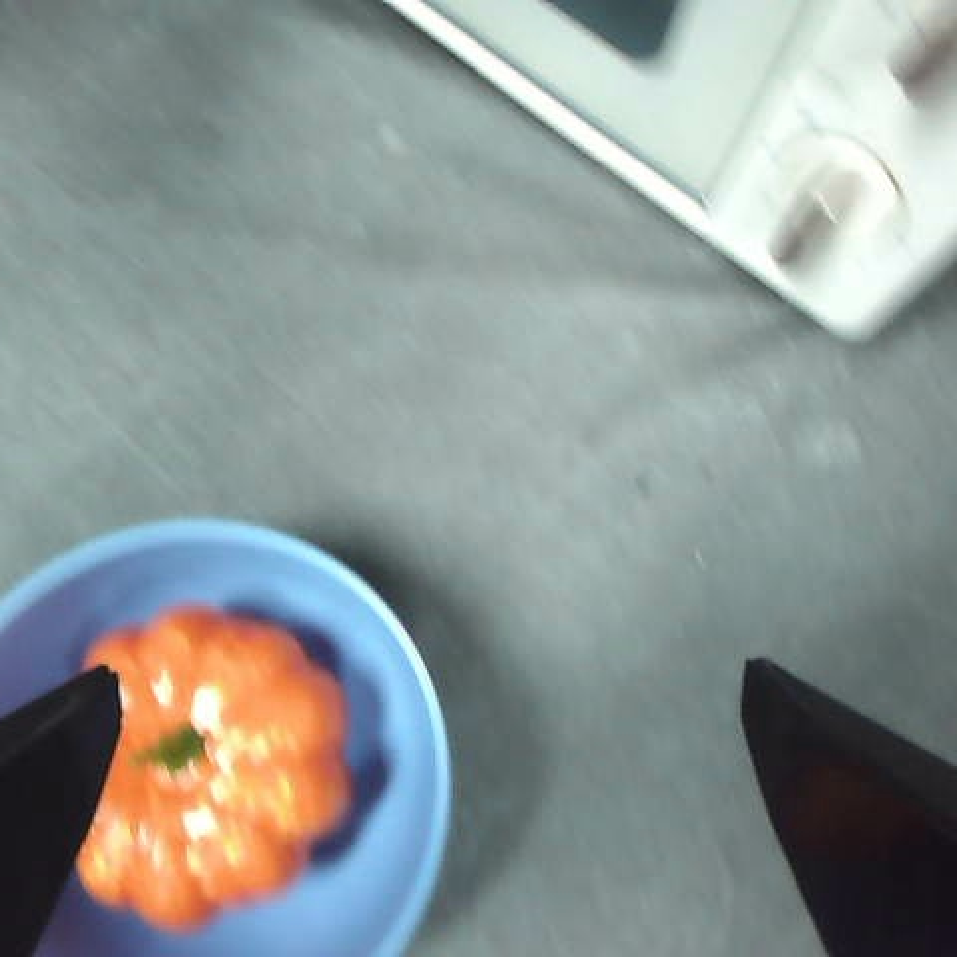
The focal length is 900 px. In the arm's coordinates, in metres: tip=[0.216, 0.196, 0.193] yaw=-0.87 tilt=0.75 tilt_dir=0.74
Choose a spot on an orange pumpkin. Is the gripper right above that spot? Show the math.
Orange pumpkin: at (226, 778)
Where the gripper would land: (446, 757)
Error right in the picture ≈ -0.053 m
Error up in the picture ≈ -0.006 m
Picture right, in the arm's axes = (cos(yaw), sin(yaw)) = (cos(-0.87), sin(-0.87)) = (0.645, -0.764)
Picture up, in the arm's axes = (-sin(yaw), cos(yaw)) = (0.764, 0.645)
Move = error right * picture right + error up * picture up = -0.053 * (0.645, -0.764) + (-0.006) * (0.764, 0.645) = (-0.039, 0.037) m
Target = tip + move = (0.216, 0.196) + (-0.039, 0.037) = (0.177, 0.233) m
Length of the move = sqrt((-0.039)^2 + 0.037^2) = 0.054 m
Lined up (within 0.02 m)? 0.054 >= 0.02, so no
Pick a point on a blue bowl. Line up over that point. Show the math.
Blue bowl: at (359, 902)
Where the gripper would land: (446, 757)
Error right in the picture ≈ -0.023 m
Error up in the picture ≈ -0.035 m
Picture right, in the arm's axes = (cos(yaw), sin(yaw)) = (cos(-0.87), sin(-0.87)) = (0.645, -0.764)
Picture up, in the arm's axes = (-sin(yaw), cos(yaw)) = (0.764, 0.645)
Move = error right * picture right + error up * picture up = -0.023 * (0.645, -0.764) + (-0.035) * (0.764, 0.645) = (-0.042, -0.005) m
Target = tip + move = (0.216, 0.196) + (-0.042, -0.005) = (0.174, 0.191) m
Length of the move = sqrt((-0.042)^2 + (-0.005)^2) = 0.042 m
Lined up to begin with (within 0.02 m)? 0.042 >= 0.02, so no
